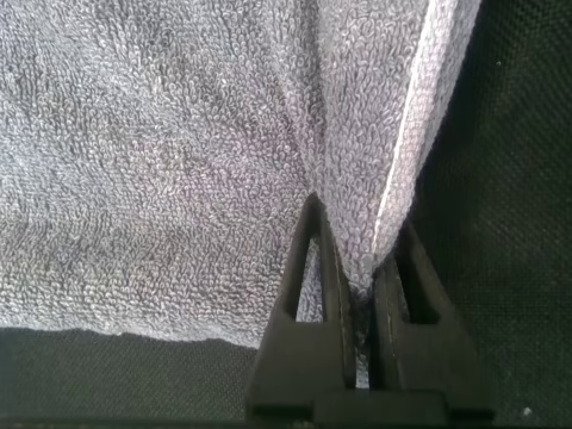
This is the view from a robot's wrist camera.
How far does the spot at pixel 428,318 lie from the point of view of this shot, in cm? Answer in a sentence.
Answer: Judging by eye, the spot at pixel 428,318 is 8.4cm from the camera.
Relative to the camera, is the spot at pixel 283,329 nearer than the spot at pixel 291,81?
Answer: yes
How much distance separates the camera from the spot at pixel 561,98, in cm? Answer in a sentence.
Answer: The depth of the spot at pixel 561,98 is 9.9cm.
